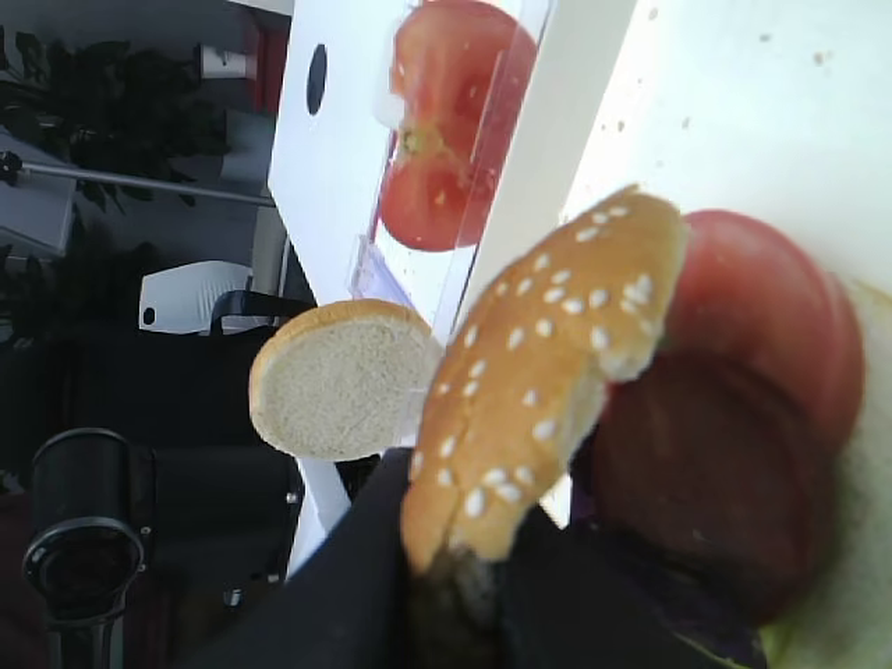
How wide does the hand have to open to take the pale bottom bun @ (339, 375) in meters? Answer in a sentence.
The span of the pale bottom bun @ (339, 375) from edge to edge is 0.069 metres.

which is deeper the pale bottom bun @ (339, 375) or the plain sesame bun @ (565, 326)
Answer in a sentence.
Between the plain sesame bun @ (565, 326) and the pale bottom bun @ (339, 375), the one that lies farther from the camera is the pale bottom bun.

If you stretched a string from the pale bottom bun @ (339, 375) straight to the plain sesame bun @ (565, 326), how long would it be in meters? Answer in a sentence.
The distance from the pale bottom bun @ (339, 375) to the plain sesame bun @ (565, 326) is 0.219 metres.

